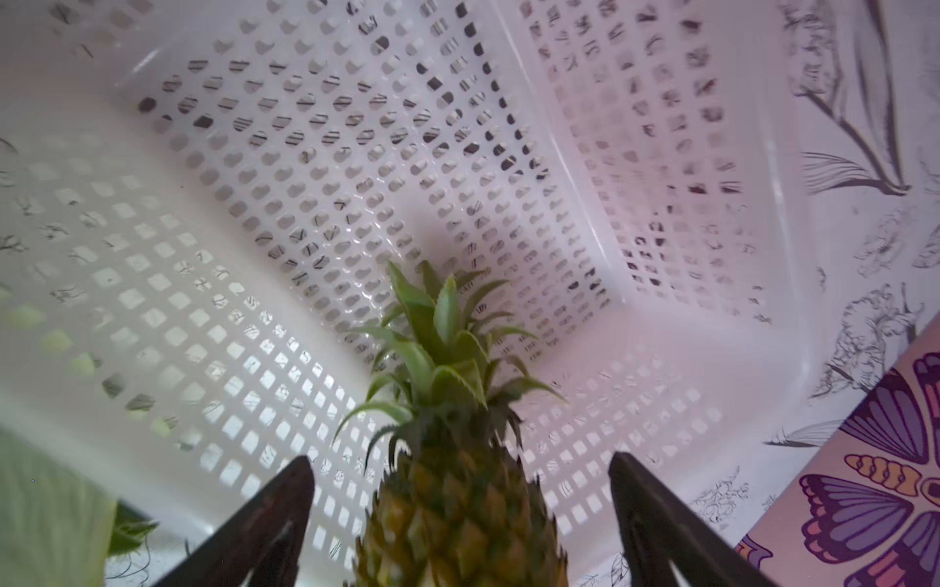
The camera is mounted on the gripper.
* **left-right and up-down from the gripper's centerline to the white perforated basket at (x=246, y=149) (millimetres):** left 117; up 71
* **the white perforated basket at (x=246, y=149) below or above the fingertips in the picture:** above
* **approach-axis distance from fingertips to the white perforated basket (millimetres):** 125
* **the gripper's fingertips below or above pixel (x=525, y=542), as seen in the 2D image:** above
